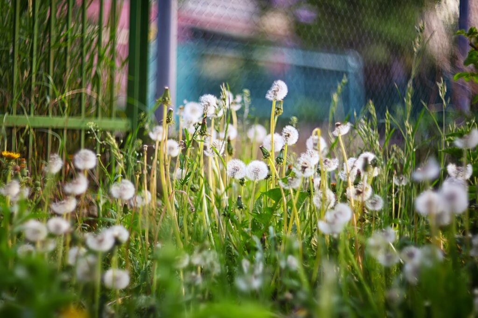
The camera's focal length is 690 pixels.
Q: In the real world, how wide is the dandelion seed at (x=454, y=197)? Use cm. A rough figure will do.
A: 4 cm
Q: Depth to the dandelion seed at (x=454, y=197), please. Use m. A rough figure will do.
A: 0.85 m
